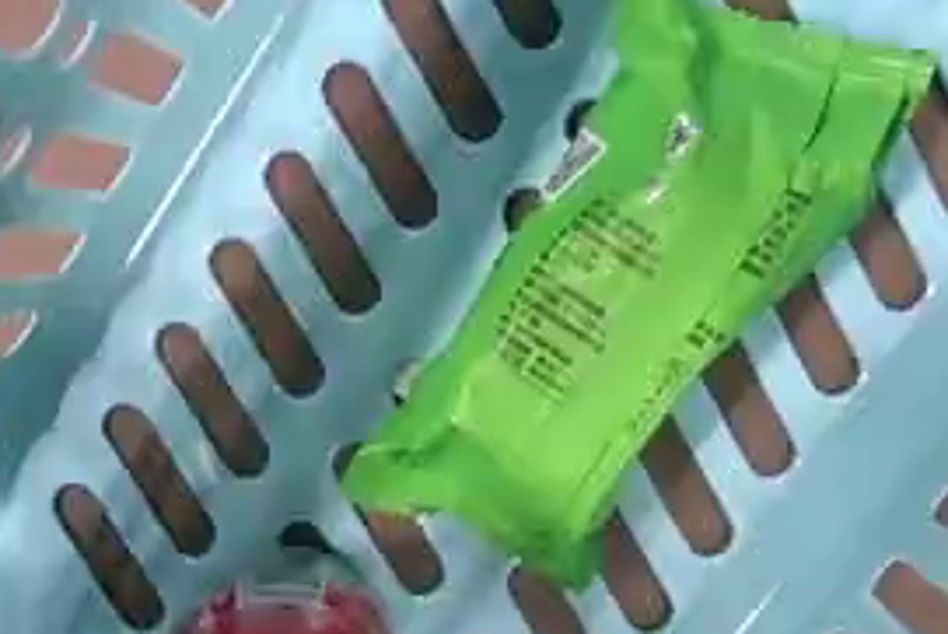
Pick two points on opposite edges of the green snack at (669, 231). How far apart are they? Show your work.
Physical size: about 11.4 cm
Opposite edges: (488, 537), (793, 22)
Size in the image = sqrt((793 - 488)^2 + (537 - 22)^2) = 599 px
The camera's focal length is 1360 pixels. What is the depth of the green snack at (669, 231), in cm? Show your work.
Distance from the camera = focal length * physical size / size in the image = 1360 * 11.4 / 599 = 25.9 cm
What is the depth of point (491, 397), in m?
0.27
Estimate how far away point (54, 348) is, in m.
0.29
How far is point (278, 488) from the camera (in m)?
0.30
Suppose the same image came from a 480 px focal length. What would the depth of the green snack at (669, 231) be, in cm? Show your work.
Distance from the camera = focal length * physical size / size in the image = 480 * 11.4 / 599 = 9.1 cm
